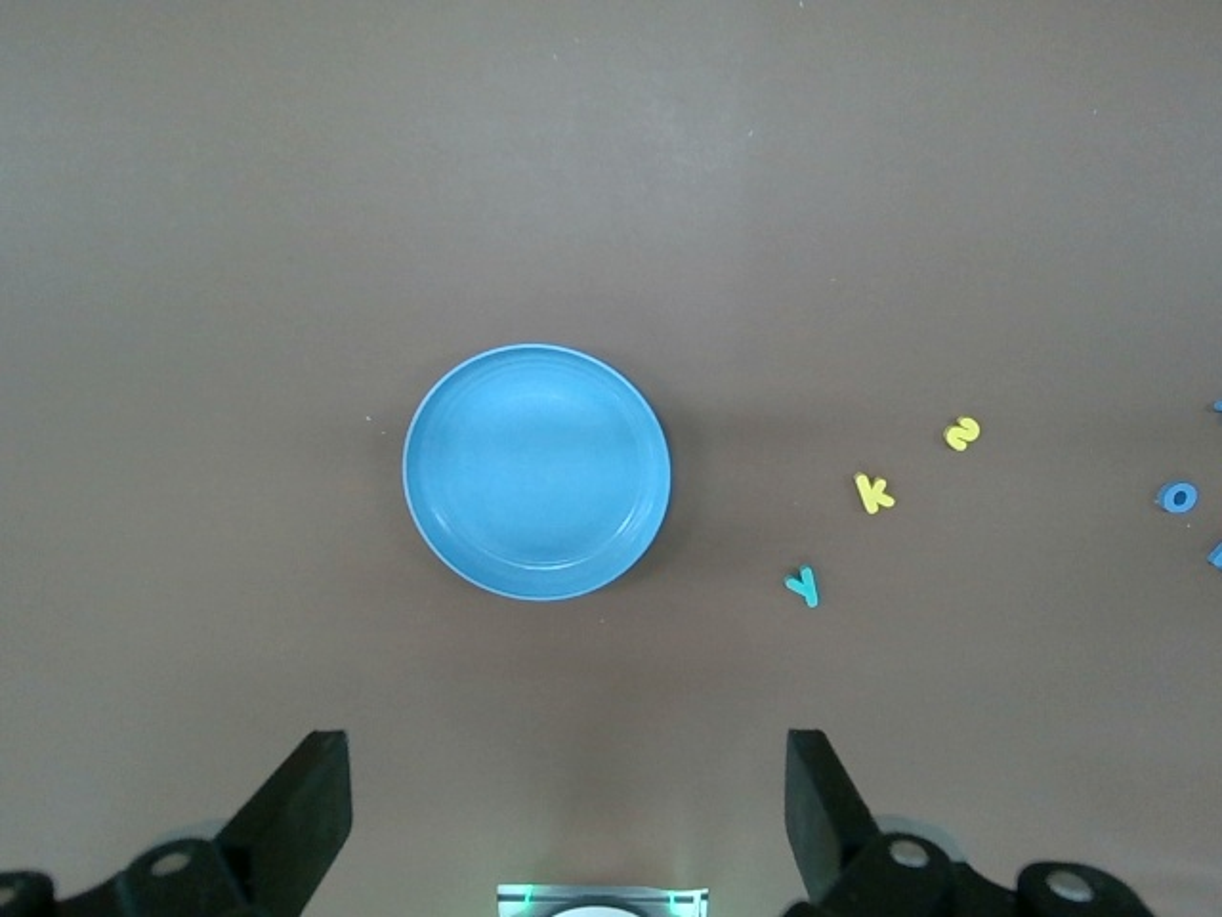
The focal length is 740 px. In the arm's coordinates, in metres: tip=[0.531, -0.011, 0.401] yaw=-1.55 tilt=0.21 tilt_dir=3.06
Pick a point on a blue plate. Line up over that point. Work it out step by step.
Blue plate: pixel (537, 459)
Going straight down, the gripper lands at: (613, 393)
Error right in the picture ~ -0.059 m
Error up in the picture ~ -0.050 m
Picture right, in the arm's axes = (cos(yaw), sin(yaw)) = (cos(-1.55), sin(-1.55)) = (0.021, -1.000)
Picture up, in the arm's axes = (-sin(yaw), cos(yaw)) = (1.000, 0.021)
Move = error right * picture right + error up * picture up = -0.059 * (0.021, -1.000) + (-0.050) * (1.000, 0.021) = (-0.051, 0.058) m
Target = tip + move = (0.531, -0.011) + (-0.051, 0.058) = (0.480, 0.047) m
Distance to move = sqrt((-0.051)**2 + 0.058**2) = 0.077 m
Lined up before the move (within 0.02 m)? 0.077 >= 0.02, so no
